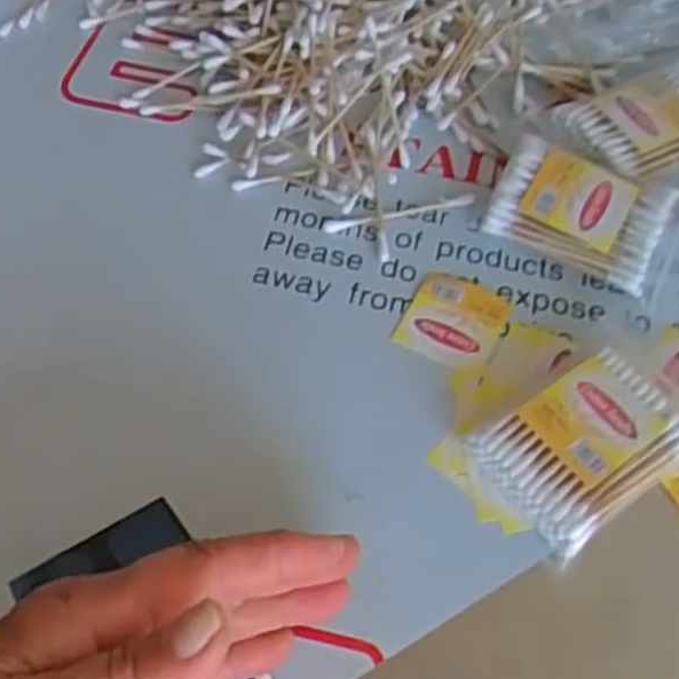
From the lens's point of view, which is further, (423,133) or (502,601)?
(423,133)

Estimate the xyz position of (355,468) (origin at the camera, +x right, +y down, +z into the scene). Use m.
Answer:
(0.006, 0.052, 0.359)

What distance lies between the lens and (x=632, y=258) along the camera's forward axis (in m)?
0.38

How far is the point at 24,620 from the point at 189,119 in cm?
27.6

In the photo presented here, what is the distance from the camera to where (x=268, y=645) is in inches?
11.28

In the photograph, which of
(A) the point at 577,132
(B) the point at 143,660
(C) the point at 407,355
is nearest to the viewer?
(B) the point at 143,660

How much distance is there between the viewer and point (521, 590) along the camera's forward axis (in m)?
0.31

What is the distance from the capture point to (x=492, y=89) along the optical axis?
0.45 metres

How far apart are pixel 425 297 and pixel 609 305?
3.26 inches

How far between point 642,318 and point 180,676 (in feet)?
0.84

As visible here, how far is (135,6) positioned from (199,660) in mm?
374

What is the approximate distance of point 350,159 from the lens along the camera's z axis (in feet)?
1.39

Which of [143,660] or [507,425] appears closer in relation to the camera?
[143,660]

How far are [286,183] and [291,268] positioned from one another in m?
0.05

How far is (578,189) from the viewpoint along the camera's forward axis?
39.5 cm

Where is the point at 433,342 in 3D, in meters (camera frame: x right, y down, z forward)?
(0.039, 0.001, 0.373)

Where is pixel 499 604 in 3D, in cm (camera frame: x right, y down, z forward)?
(5.6, 9.2, 31.1)

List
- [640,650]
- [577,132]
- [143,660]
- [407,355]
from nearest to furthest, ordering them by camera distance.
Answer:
[143,660], [640,650], [407,355], [577,132]

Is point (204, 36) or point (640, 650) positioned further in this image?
point (204, 36)

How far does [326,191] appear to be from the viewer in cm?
40.9

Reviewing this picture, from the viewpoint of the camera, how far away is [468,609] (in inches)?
12.22

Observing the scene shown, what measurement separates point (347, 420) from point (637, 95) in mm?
222

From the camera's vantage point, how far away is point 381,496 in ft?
1.12
